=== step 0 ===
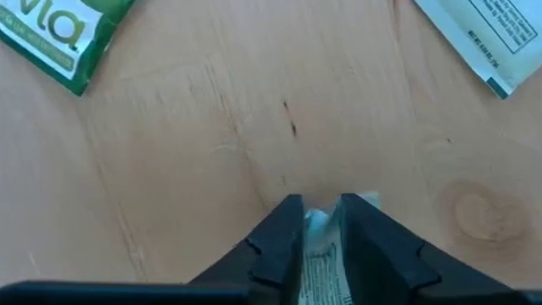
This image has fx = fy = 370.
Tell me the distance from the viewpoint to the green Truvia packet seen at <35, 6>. 9.4 centimeters
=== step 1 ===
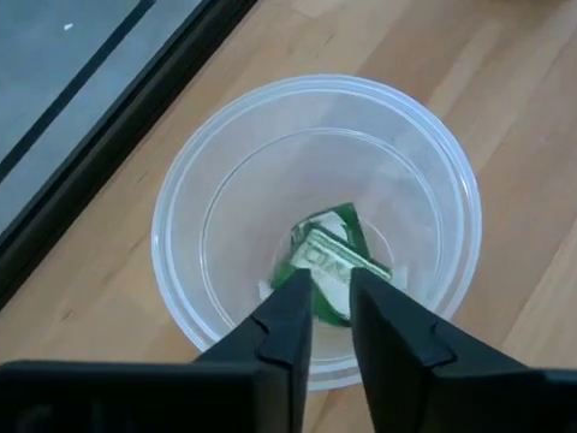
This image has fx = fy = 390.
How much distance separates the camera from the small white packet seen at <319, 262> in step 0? 10.4 centimeters
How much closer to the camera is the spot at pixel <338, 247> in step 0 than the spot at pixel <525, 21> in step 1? 12.6 centimeters
